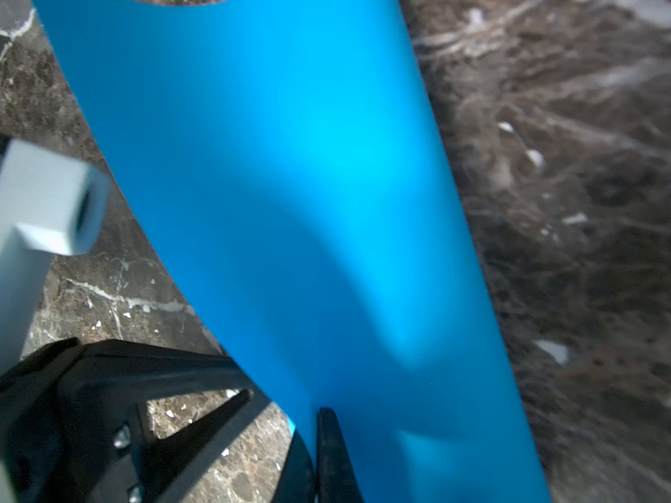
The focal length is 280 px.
(1) Camera-to-surface at (83, 143) range (cm)?
Solution: 21.1 cm
(2) Guess how far the surface at (426, 171) is from the lens. I need it in cm.
Solution: 9.4 cm
(3) please estimate depth for the surface at (568, 476)
I need it in cm.
Solution: 9.2 cm
(4) Report the depth value at the surface at (76, 224). I need it in cm.
Solution: 7.7 cm
(5) If you measured straight from the surface at (568, 476) to the surface at (608, 288) with a ruler, what would you get (cm)?
Solution: 5.6 cm
(6) Which is the more faraway one, the surface at (618, 40) or the surface at (97, 292)?
Solution: The surface at (97, 292)
(7) What's the depth to the surface at (608, 288) (cm)?
Solution: 8.6 cm
(8) What is the true 3D distance from the surface at (83, 143) to the surface at (76, 224) (cm)?
Solution: 19.7 cm
